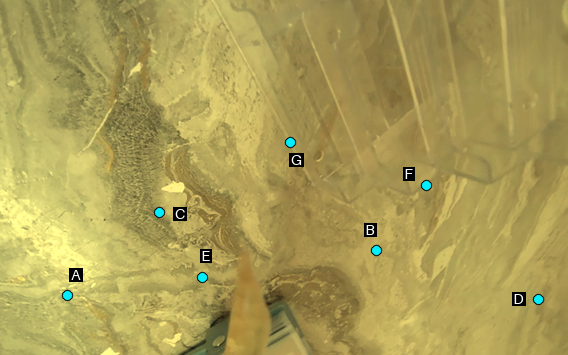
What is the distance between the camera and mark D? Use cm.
43.3

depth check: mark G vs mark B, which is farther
mark B

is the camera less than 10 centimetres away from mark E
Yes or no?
No.

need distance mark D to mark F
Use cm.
28.3

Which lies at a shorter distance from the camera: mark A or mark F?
mark A

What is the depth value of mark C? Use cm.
18.4

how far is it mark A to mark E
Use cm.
8.6

